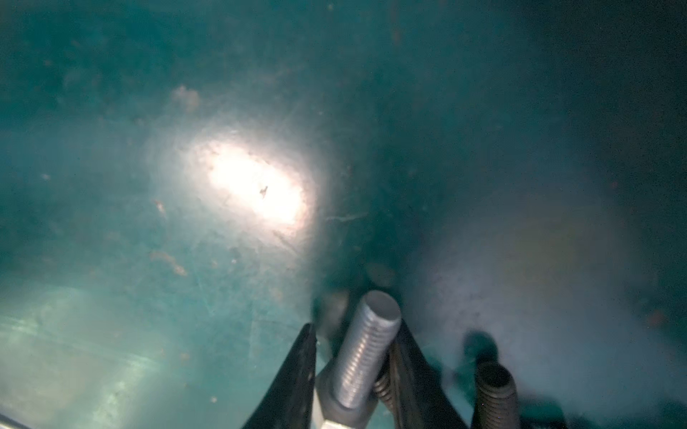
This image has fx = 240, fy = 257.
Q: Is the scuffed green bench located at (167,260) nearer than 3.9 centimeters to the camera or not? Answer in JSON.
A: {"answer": false}
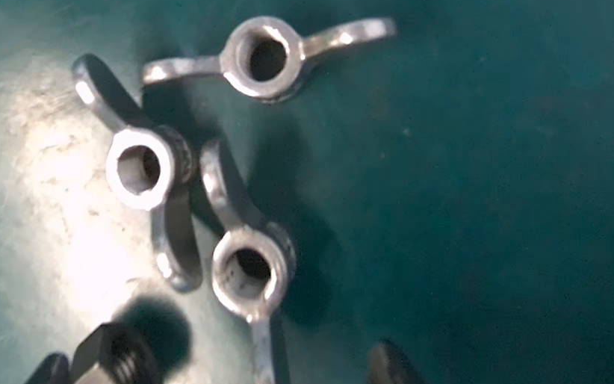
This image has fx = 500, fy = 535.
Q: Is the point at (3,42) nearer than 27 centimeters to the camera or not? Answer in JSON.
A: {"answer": true}
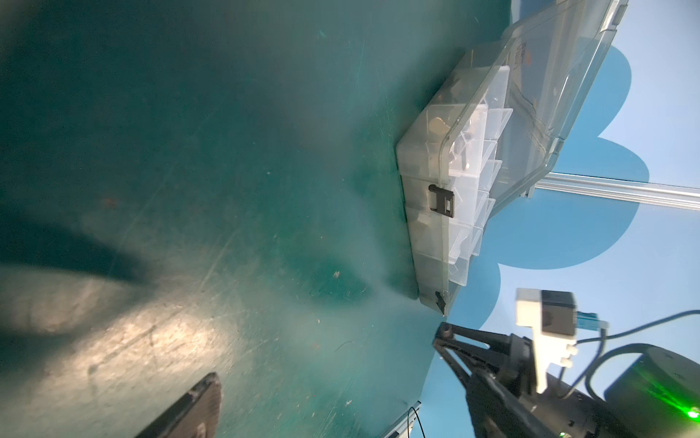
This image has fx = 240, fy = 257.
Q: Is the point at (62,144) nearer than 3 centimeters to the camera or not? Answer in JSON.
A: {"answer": false}
